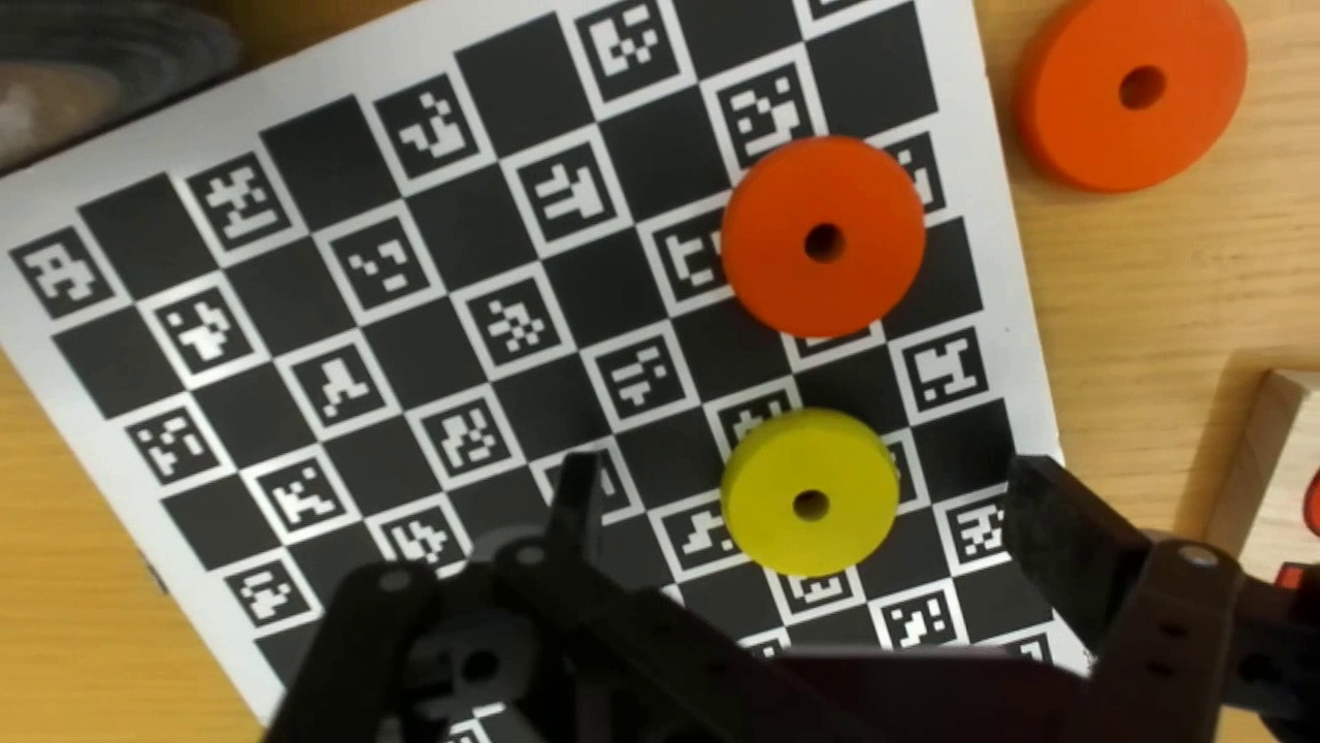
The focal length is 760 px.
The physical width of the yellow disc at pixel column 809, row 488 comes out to 36 millimeters.
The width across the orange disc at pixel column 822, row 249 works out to 37 millimeters.
